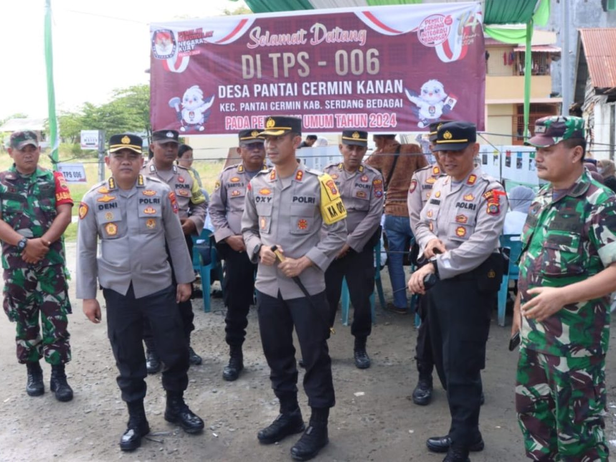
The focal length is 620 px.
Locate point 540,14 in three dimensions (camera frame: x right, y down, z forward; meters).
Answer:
(2.56, -2.38, 6.75)

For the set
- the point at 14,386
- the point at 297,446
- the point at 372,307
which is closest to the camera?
the point at 297,446

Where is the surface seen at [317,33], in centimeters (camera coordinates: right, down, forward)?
(9, -187, 584)

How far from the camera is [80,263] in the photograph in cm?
367

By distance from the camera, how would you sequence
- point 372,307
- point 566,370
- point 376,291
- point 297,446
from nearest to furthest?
point 566,370 → point 297,446 → point 372,307 → point 376,291

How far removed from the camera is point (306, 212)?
3520 mm

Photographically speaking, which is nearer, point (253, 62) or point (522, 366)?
point (522, 366)

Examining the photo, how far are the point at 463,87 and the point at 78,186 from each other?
16.6m

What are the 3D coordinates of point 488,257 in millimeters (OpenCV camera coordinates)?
(942, 138, 3201)

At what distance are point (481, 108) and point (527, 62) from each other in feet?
6.33

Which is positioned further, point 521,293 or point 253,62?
point 253,62

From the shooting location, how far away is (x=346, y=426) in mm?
3812

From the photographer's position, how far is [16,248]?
4.35m

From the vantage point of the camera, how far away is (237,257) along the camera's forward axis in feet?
15.4

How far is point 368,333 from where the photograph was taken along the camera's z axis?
4.86m

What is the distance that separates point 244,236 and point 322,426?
3.94 ft

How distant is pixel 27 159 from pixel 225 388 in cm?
215

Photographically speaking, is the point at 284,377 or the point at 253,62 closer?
the point at 284,377

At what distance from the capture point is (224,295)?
4762 mm

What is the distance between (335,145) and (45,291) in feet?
20.2

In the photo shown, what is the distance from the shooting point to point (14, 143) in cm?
433

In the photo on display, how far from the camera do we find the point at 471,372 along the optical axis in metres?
3.19

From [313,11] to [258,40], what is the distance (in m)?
0.60
